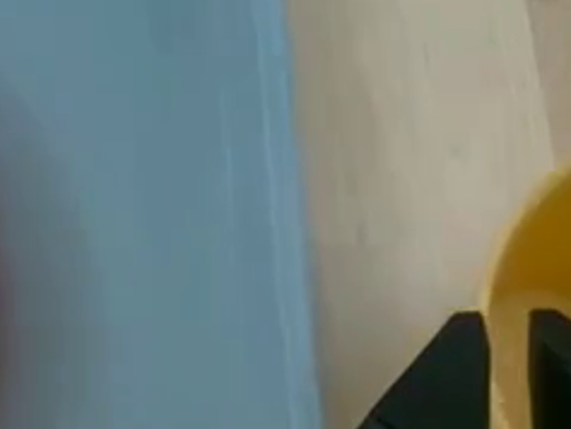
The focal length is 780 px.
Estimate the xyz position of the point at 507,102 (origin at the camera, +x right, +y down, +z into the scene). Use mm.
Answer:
(74, -38, 255)

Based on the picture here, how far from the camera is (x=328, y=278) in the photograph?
9.50 inches

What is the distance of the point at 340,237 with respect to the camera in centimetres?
24.5

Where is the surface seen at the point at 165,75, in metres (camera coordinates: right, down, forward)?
(-0.037, -0.044, 0.261)

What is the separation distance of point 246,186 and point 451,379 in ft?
0.569

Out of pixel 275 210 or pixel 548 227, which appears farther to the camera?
pixel 275 210

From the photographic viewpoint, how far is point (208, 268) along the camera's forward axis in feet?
0.801

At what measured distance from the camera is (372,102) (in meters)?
0.256

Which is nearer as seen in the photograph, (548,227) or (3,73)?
(548,227)

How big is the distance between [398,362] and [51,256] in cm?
10.7

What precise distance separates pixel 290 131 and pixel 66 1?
87 mm

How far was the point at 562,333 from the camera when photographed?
9.4cm

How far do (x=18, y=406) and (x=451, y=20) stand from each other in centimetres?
17.9

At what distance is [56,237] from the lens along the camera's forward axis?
0.816 feet

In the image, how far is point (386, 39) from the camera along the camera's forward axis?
262 millimetres

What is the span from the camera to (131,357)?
0.238 m

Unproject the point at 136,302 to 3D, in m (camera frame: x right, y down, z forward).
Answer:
(-0.042, 0.026, 0.242)

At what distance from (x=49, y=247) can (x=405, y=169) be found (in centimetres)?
11.0

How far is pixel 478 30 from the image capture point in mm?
262

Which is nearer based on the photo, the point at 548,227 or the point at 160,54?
the point at 548,227

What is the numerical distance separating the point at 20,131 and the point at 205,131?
0.055 m
